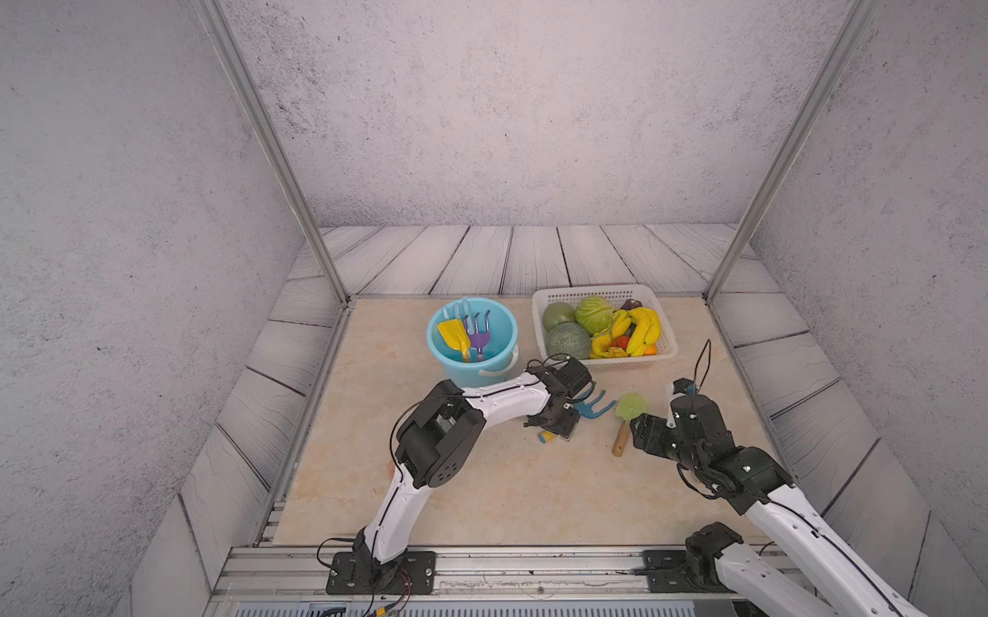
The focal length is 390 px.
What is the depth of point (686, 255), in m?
1.158
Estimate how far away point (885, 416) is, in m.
0.699
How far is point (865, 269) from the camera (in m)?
0.735
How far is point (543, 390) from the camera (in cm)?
67.3
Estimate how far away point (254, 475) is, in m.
0.845
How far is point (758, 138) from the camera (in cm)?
90.5
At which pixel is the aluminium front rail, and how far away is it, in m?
(239, 572), 0.769 m
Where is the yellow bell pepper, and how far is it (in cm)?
(601, 343), 104.7 cm
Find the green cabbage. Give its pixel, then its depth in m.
(595, 313), 1.007 m
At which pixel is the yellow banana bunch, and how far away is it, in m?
(647, 331), 0.988 m
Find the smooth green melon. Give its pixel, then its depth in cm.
(558, 311), 109.2 cm
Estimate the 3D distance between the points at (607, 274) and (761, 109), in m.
0.536
